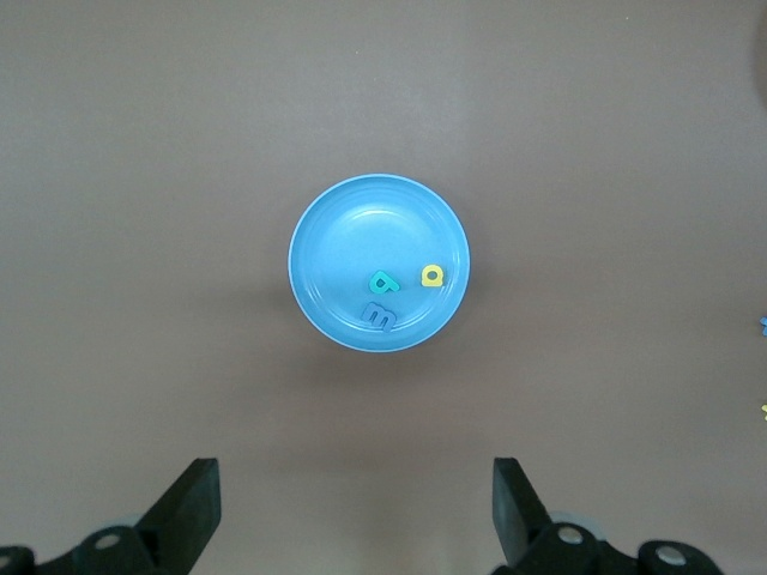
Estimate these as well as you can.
Let me know whether the blue plate exceeds 10 cm in width.
yes
What distance separates the blue plate from the camera?
52.5 cm
